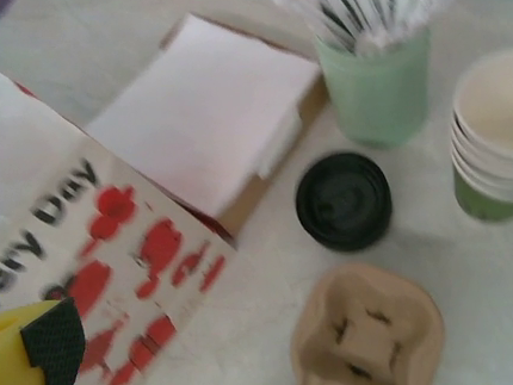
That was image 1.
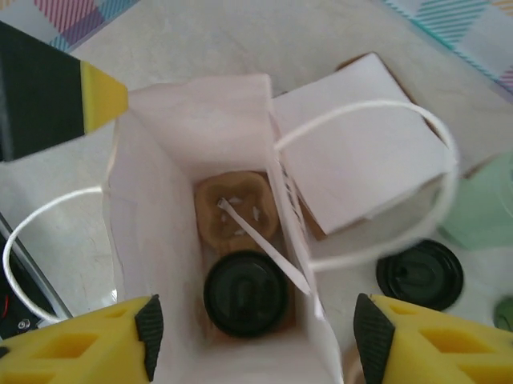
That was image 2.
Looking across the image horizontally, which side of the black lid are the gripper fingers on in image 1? Left
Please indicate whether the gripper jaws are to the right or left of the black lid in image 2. Left
